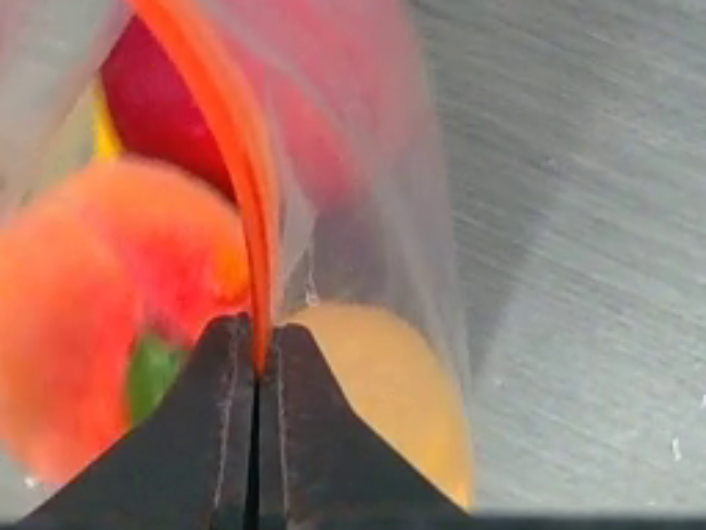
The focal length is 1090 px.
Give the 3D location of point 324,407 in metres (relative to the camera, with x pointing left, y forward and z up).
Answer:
(0.003, 0.107, -0.014)

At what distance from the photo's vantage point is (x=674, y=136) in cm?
38.2

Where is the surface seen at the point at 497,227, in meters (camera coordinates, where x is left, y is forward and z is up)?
(-0.051, 0.393, 0.014)

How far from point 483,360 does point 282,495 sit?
0.32 metres

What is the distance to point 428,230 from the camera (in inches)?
15.37

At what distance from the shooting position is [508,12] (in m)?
0.38

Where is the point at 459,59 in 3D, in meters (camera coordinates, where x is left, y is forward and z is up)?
(-0.037, 0.384, 0.073)

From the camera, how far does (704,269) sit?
1.277 feet

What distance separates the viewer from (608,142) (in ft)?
1.26

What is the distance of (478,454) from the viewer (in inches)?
16.09

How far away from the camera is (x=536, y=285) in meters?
0.40

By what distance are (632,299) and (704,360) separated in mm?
33

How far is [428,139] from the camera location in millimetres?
389

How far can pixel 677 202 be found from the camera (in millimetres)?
386

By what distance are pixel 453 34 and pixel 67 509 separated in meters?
0.32
